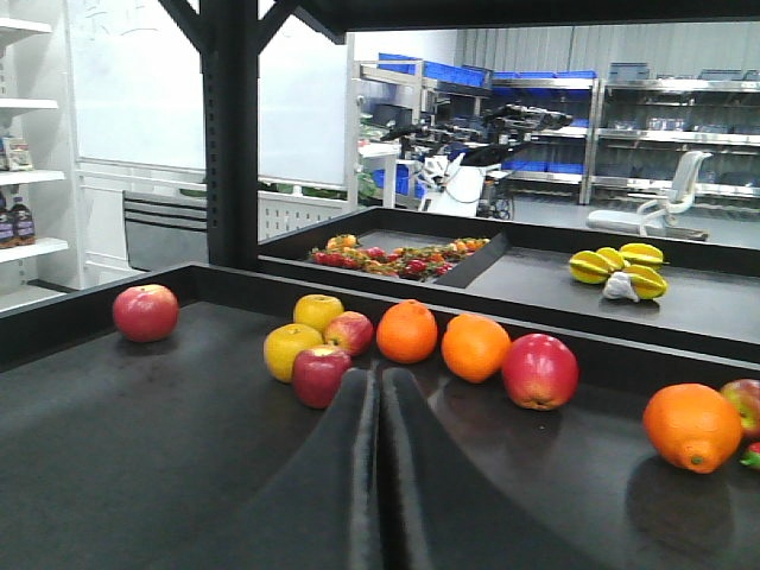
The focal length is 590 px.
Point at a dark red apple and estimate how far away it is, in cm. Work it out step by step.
Position in the image: (349, 331)
Edges: (330, 321), (371, 341)
Span in the image = √((371 - 330)² + (341 - 321)²) = 46 px
Real span ≈ 7.0 cm
Depth = focal length × real span / span in the image = 590 × 7.0 / 46 = 89.8 cm
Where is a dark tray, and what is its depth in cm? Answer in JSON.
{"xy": [162, 454], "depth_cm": 63.4}
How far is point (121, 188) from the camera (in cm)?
226.6
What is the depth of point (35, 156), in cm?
278.9
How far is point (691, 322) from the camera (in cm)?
110.7
